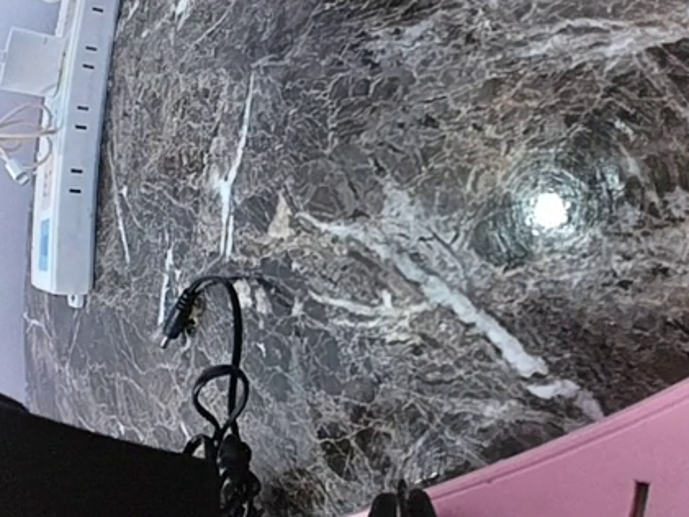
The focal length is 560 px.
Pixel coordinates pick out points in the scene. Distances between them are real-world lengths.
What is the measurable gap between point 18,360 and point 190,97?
555 millimetres

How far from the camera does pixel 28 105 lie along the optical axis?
57.9cm

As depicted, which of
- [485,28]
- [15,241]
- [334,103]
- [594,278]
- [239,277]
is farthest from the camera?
[15,241]

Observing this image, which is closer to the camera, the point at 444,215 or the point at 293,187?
the point at 444,215

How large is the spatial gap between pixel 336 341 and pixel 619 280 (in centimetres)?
8.6

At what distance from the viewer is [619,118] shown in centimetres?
10.0

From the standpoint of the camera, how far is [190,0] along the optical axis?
254 millimetres

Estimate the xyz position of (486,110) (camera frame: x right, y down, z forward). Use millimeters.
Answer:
(33, -34, 124)

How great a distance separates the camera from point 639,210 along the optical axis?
9.7 cm

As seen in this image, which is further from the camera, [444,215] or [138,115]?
[138,115]

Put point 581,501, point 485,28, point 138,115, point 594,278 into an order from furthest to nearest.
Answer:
point 138,115 → point 485,28 → point 594,278 → point 581,501

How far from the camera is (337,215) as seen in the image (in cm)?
16.4

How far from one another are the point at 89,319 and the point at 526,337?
0.327 meters

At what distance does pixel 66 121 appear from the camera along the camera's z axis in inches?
12.96

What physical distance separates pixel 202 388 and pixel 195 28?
0.164 m

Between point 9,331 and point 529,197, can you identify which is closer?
point 529,197

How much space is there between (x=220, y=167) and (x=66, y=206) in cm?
17.3

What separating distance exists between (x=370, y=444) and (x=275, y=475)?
5.3 cm

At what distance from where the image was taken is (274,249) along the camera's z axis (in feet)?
0.615

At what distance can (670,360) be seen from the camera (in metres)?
0.092

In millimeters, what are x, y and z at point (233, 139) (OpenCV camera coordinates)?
(-43, -45, 211)

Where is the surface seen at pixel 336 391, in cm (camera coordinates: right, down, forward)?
(-0.3, 3.9, 16.3)

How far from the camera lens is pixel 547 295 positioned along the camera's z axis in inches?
4.43
